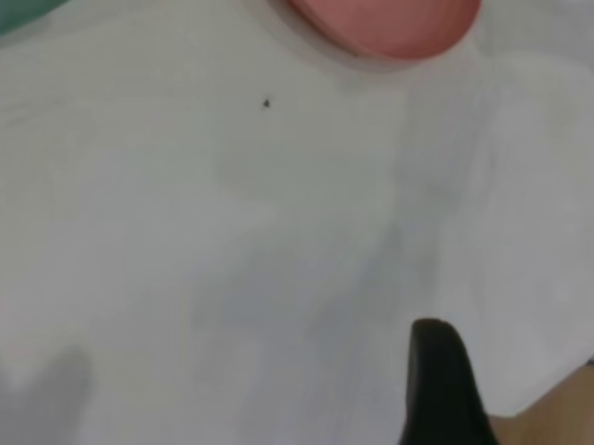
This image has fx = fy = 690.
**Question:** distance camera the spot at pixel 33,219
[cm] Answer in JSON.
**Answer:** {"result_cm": 34.2}

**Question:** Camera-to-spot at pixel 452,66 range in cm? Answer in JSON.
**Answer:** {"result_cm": 52.7}

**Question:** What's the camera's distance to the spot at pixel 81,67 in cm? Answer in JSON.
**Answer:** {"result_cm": 36.7}

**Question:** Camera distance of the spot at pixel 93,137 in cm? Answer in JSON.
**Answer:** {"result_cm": 36.4}

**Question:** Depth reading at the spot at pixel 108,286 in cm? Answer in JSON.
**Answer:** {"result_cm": 35.7}

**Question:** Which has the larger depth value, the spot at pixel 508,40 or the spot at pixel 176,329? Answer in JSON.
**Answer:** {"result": "spot at pixel 508,40"}

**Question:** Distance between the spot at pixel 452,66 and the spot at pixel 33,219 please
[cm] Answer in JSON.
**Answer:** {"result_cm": 32.9}

